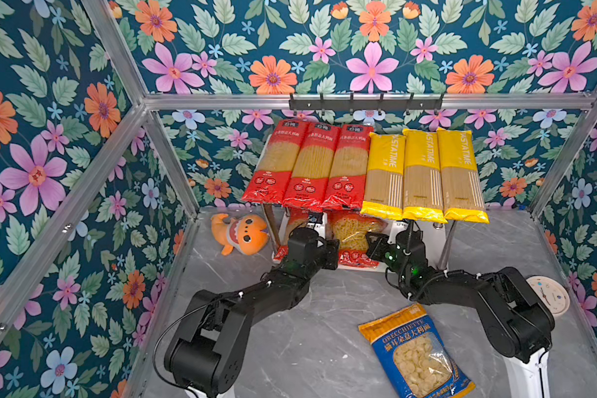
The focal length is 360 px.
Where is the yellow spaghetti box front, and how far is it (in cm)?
(422, 182), 76.6 cm
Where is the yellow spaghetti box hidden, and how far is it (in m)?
(463, 201), 0.724 m
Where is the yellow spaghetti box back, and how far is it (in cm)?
(383, 197), 74.1 cm
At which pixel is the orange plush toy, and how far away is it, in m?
(248, 234), 1.051 m
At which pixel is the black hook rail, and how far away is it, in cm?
(351, 103), 93.4 cm
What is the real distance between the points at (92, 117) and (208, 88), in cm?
27.5
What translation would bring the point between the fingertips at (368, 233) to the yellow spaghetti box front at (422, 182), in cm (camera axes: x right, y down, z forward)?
10.1, -10.3, -23.9
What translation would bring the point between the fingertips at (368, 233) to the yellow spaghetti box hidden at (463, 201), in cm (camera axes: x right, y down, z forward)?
17.4, -5.6, -28.2
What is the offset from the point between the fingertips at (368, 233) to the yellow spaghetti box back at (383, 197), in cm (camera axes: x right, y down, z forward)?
1.4, -6.7, -26.4
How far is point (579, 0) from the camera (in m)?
0.782
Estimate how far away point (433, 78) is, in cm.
91.8
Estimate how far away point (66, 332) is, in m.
0.739
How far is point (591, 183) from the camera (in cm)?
100.1
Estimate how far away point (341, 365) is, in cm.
89.6
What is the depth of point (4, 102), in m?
0.597
